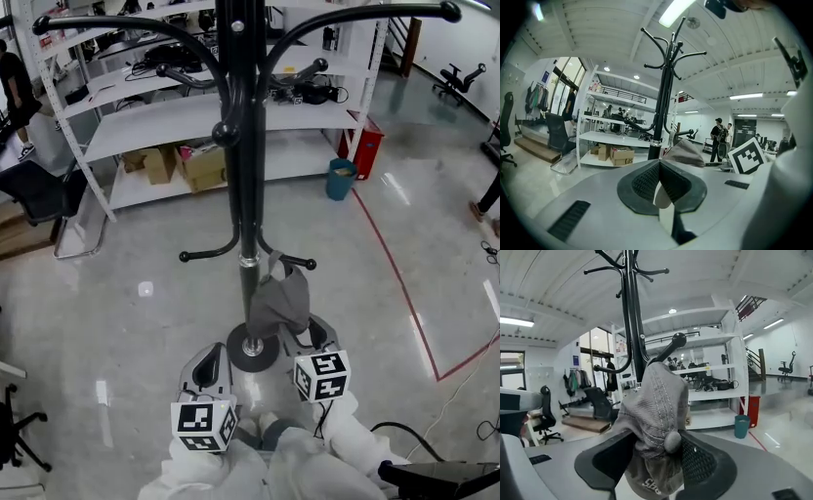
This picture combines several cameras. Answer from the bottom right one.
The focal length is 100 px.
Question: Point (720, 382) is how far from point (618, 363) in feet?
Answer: about 5.5 feet

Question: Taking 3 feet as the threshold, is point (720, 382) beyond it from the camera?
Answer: yes

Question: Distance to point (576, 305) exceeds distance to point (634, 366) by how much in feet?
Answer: about 4.4 feet

